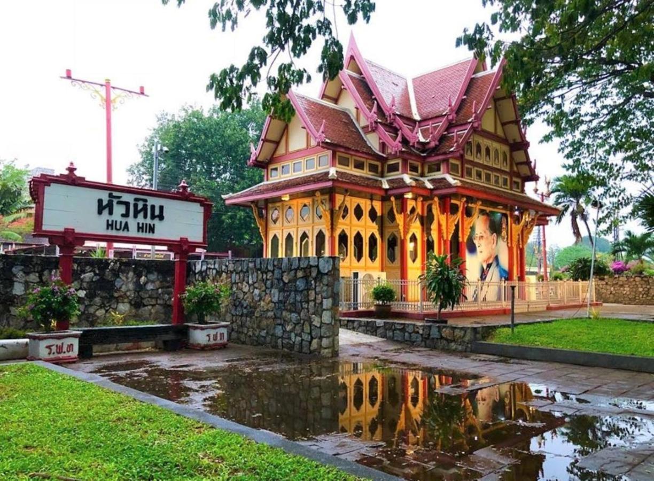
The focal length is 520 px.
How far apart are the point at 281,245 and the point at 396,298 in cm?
560

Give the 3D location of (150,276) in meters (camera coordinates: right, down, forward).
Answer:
(-5.00, 1.02, 14.66)

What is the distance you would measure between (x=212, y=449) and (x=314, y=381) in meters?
4.18

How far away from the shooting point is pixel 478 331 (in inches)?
491

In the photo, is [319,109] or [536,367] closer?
[536,367]

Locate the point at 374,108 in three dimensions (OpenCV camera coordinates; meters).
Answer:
(1.79, -4.97, 19.53)

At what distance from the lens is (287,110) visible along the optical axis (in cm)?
696

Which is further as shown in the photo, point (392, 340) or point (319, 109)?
point (319, 109)

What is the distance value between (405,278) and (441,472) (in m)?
14.2

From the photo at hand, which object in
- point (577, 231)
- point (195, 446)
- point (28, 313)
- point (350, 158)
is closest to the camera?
point (195, 446)

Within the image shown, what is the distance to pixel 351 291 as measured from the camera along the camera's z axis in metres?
16.1

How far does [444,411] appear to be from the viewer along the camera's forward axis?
662 centimetres

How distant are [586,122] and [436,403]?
38.5 feet

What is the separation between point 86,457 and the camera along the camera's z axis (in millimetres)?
4230

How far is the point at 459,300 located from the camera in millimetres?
16500

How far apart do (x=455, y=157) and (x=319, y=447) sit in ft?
52.4

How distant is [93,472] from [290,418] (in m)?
2.72

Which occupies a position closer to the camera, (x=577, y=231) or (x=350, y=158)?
(x=350, y=158)

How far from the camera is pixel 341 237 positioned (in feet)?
59.8

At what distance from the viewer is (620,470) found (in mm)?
4551

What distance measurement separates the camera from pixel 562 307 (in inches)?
787

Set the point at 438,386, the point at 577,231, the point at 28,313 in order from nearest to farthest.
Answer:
the point at 438,386
the point at 28,313
the point at 577,231

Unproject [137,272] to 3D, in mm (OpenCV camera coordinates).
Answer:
(-5290, 903, 14445)
